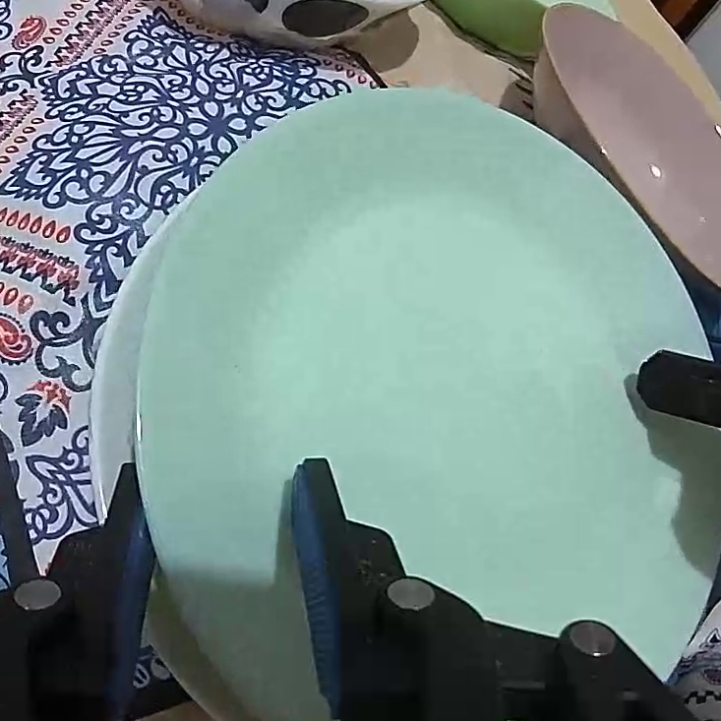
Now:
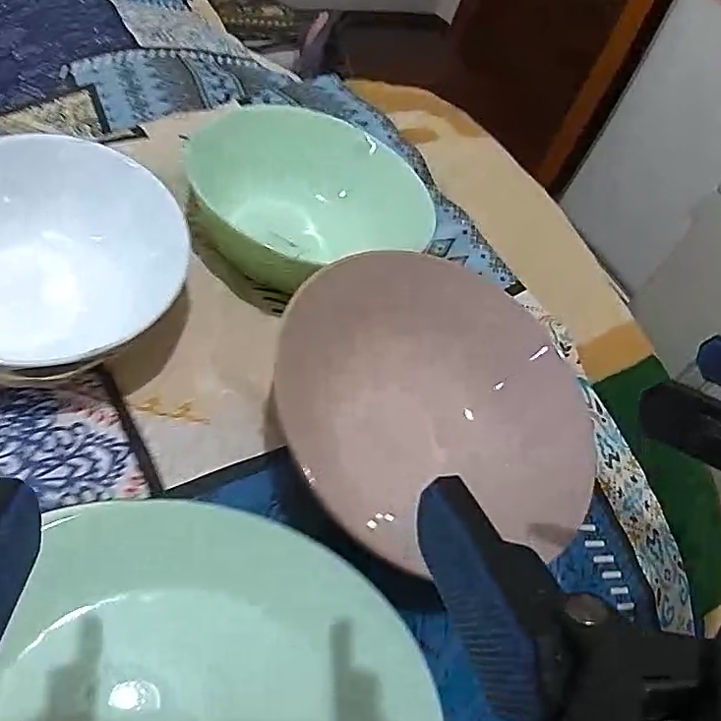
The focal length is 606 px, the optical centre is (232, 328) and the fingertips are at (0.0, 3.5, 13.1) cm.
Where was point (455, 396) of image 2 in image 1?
[646, 153]
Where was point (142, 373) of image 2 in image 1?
[389, 59]
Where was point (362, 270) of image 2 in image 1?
[582, 20]
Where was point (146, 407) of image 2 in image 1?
[401, 85]
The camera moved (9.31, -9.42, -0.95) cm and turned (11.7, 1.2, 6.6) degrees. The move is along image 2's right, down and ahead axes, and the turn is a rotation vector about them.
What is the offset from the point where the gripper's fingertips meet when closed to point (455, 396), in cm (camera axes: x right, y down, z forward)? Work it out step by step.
Match in image 1: (646, 153)
Lens distortion: too large to triangulate
Depth: about 28.8 cm
Right of the camera: about 11.2 cm
Down from the camera: about 3.4 cm
Offset = (right, down, depth) - fingertips = (11.2, 3.4, 28.8) - (0.0, 3.5, 13.1) = (11.2, -0.1, 15.7) cm
Would closing now pinch that exact spot? no
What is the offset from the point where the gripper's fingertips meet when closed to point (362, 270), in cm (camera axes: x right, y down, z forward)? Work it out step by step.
Match in image 1: (582, 20)
Lens distortion: too large to triangulate
Depth: about 27.1 cm
Right of the camera = (x - centre x) * depth / focal length = (362 - 232) * 27.1 / 606 = 5.8 cm
Down from the camera = (y - centre y) * depth / focal length = (270 - 328) * 27.1 / 606 = -2.6 cm
Offset = (right, down, depth) - fingertips = (5.8, -2.6, 27.1) - (0.0, 3.5, 13.1) = (5.8, -6.1, 14.0) cm
Would closing now pinch that exact spot? no
